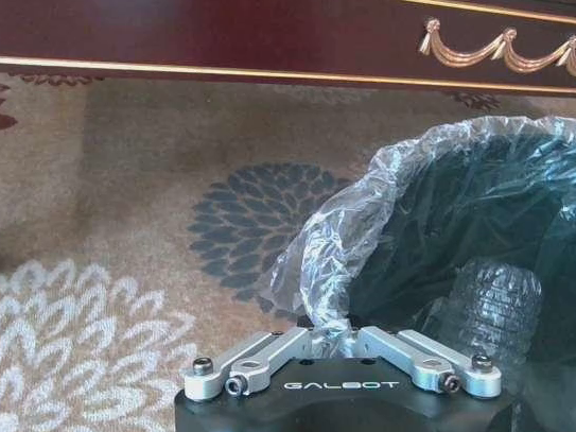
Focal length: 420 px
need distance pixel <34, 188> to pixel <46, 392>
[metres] Around 0.359 m, point to point.
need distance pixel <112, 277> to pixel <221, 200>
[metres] Around 0.233 m, point to point.
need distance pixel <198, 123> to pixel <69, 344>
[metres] Around 0.537 m, point to point.
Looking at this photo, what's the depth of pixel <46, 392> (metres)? The depth is 0.483 m.
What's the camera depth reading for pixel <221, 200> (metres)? 0.760 m from the camera.
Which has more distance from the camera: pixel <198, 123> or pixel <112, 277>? Probably pixel <198, 123>.
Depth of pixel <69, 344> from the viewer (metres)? Pixel <69, 344> sits about 0.527 m away.
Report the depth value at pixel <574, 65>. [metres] That's 0.552 m.
